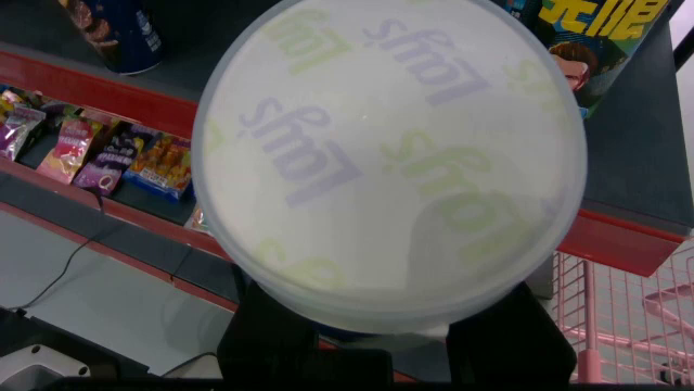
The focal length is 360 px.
Compute the depth of the spot at (91, 259) in camera coordinates. Answer in m. Leave out the unit. Answer: 1.240
Compute the depth of the spot at (23, 299) in camera coordinates. Answer in m. Leave out the unit. Answer: 1.204
Compute the depth of the spot at (656, 197) in camera coordinates. Answer in m. Leave out the unit. Answer: 0.240
